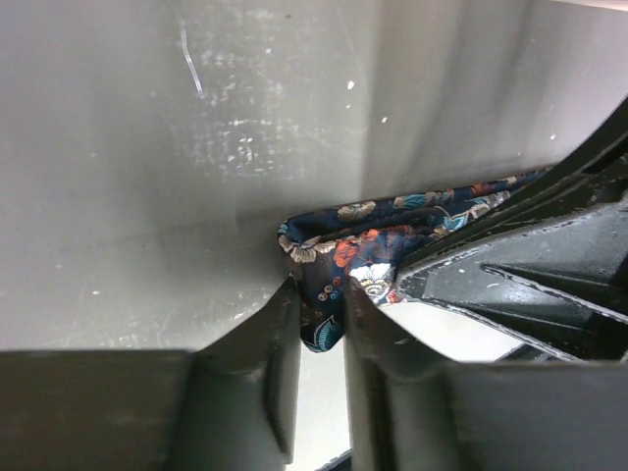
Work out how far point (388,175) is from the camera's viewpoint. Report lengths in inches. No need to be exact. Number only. 6
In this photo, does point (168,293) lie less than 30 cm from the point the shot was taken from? Yep
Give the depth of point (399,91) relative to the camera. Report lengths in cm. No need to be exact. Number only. 14
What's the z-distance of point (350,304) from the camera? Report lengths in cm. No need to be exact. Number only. 11
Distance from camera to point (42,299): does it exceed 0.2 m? Nope
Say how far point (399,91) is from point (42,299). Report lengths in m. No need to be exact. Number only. 0.13
